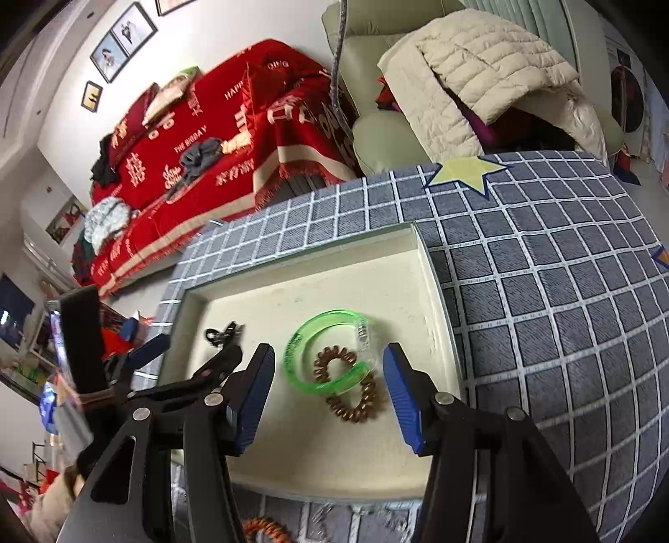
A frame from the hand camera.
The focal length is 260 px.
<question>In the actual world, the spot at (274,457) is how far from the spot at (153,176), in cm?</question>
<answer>201.7 cm</answer>
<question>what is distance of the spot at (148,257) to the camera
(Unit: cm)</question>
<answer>127.0 cm</answer>
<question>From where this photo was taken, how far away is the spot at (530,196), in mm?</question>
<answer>214 mm</answer>
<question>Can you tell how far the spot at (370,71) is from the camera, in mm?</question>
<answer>737 mm</answer>
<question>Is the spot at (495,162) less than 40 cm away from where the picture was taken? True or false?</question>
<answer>true</answer>
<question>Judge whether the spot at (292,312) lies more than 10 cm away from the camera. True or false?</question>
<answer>true</answer>
